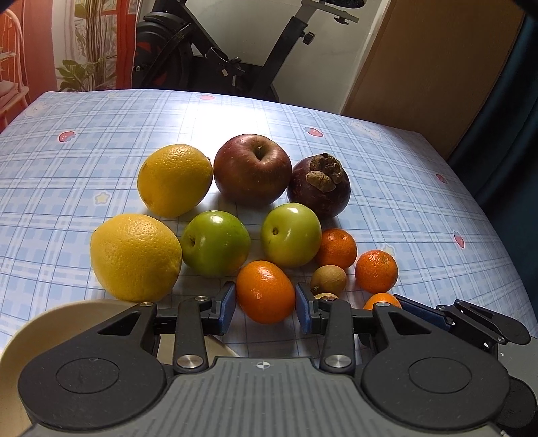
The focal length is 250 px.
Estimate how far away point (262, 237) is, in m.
0.18
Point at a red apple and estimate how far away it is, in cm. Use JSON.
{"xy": [253, 168], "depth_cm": 18.7}
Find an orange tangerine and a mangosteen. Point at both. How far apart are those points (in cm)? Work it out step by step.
Orange tangerine: at (264, 288), depth ≈ 13.6 cm
Mangosteen: at (319, 186), depth ≈ 19.5 cm
Gap in the image plane ≈ 8.0 cm
Depth gap = 19.5 − 13.6 = 5.9 cm
Distance = √(gap in the image plane² + depth gap²) = √(8.0² + 5.9²) = 9.9 cm
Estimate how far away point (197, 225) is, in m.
0.15
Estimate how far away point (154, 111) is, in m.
0.30
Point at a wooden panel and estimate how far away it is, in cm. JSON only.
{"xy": [437, 60], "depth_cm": 36.9}
